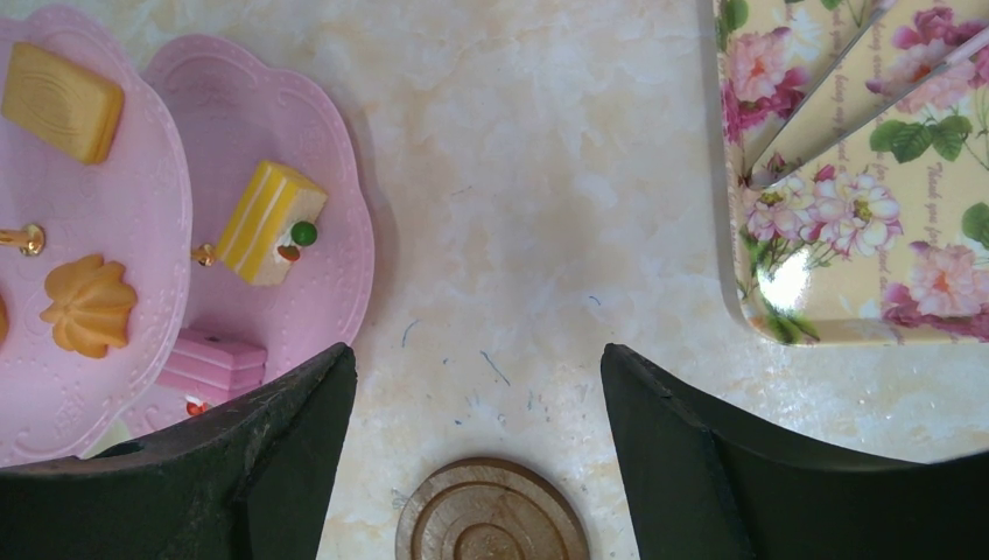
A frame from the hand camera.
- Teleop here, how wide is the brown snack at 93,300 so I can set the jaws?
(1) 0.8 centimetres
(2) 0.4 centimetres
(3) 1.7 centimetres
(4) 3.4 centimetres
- 4
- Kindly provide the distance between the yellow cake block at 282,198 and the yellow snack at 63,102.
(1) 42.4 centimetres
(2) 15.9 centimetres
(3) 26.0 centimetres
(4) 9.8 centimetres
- 4
